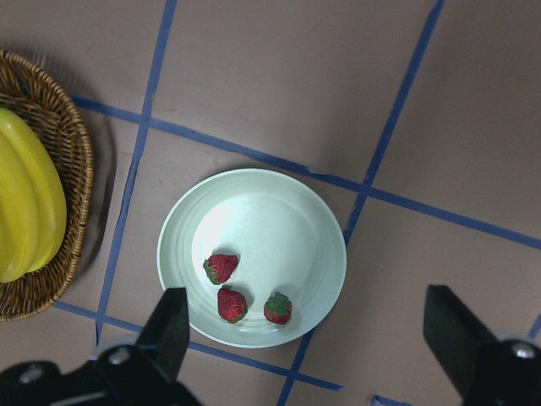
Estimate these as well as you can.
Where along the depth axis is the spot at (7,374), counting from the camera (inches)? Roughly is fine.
4 in
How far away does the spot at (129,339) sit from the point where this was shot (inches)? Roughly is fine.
19 in
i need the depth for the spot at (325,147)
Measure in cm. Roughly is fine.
40 cm
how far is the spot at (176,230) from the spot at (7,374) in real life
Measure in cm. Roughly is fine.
33 cm
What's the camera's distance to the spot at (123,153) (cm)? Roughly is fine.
42 cm
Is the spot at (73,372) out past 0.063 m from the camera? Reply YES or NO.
YES
